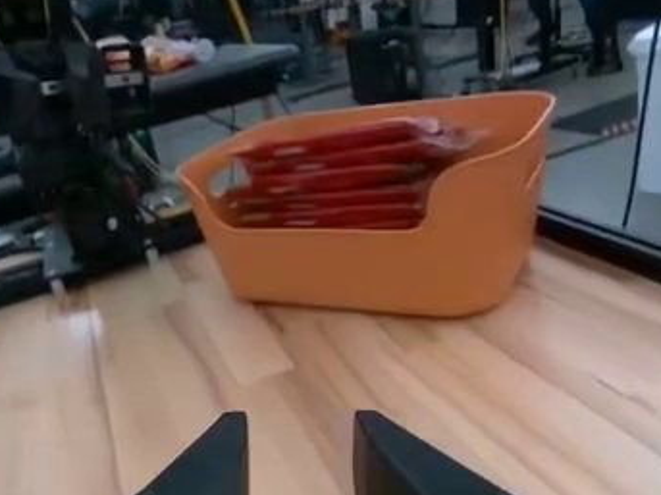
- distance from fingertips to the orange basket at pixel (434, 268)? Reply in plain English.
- The gap from the gripper tips to the orange basket is around 0.339 meters.
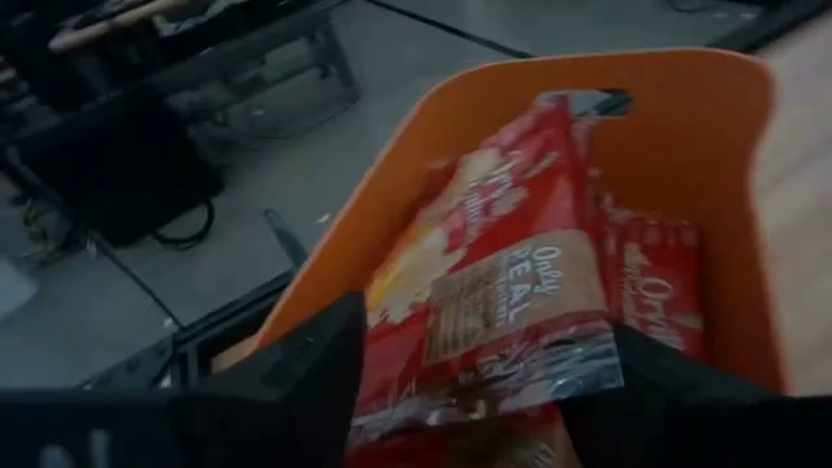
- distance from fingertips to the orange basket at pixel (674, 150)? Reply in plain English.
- The gap from the gripper tips to the orange basket is around 0.217 meters.
